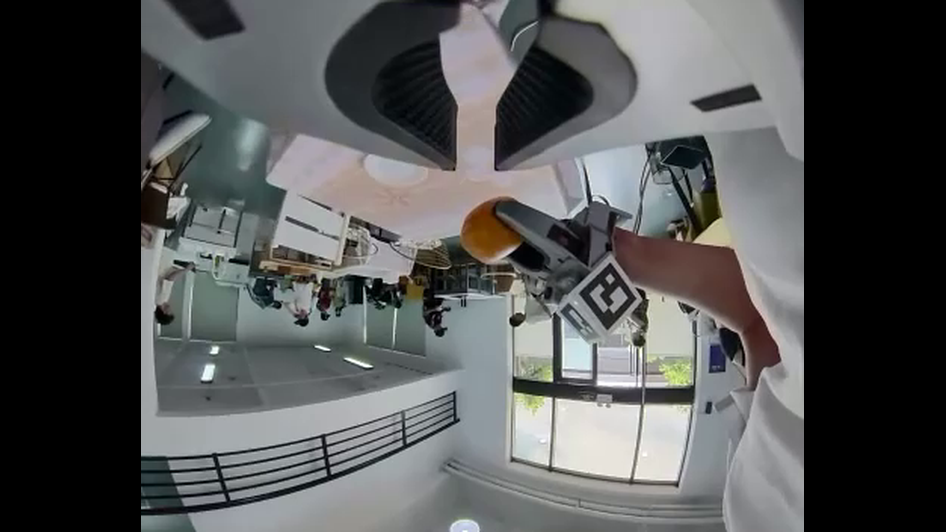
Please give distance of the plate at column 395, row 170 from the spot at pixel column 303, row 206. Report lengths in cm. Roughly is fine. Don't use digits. sixty-four centimetres
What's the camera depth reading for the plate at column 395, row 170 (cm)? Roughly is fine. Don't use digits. fifty-four centimetres
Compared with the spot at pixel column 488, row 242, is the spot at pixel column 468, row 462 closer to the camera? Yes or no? no
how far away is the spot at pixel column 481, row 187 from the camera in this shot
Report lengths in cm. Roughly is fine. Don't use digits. sixty-four centimetres
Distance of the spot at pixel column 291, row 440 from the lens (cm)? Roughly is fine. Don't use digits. one hundred ninety-eight centimetres
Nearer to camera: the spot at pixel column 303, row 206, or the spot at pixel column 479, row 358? the spot at pixel column 303, row 206
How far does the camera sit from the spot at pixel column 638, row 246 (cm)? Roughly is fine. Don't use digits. twenty-five centimetres
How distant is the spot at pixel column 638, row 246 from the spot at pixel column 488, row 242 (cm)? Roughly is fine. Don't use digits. nineteen centimetres
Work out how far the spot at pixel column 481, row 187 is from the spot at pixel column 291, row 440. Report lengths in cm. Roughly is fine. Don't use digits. three hundred sixty-five centimetres
